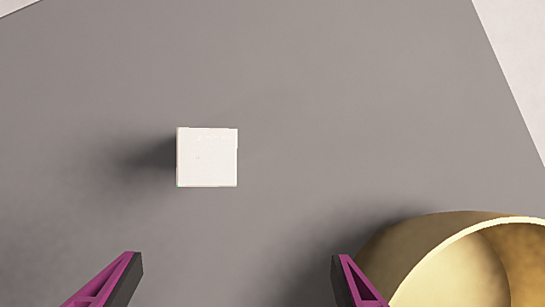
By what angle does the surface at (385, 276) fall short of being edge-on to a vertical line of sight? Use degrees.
~5 deg
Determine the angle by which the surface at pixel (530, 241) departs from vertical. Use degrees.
~10 deg
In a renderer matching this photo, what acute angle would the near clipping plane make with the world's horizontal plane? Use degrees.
~12 deg
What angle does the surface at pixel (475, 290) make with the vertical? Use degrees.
~90 deg
